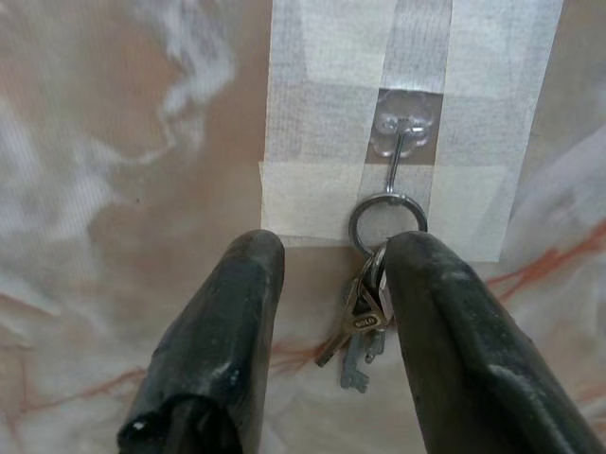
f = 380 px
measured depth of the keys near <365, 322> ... 153 millimeters
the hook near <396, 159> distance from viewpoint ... 130 millimeters
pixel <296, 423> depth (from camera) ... 196 millimeters
